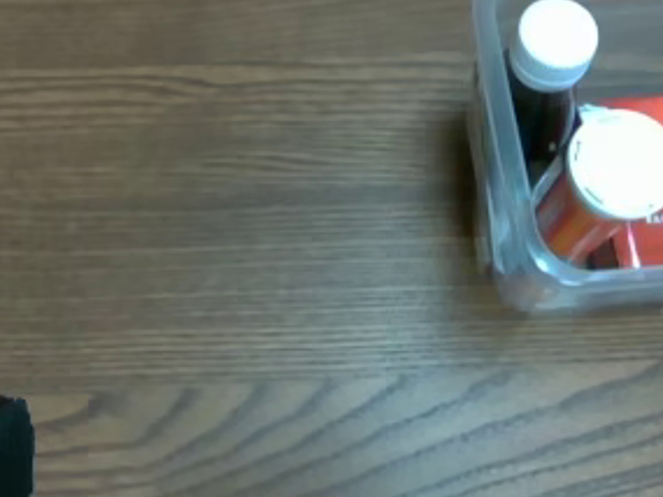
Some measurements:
gripper aperture needed for the white cap at (554, 45)? Answer in centimetres. Roughly is fine.

3 cm

If I'm looking through this camera, how far away is the white cap at (554, 45)?
(A) 27 cm
(B) 7 cm
(C) 11 cm
(D) 17 cm

A

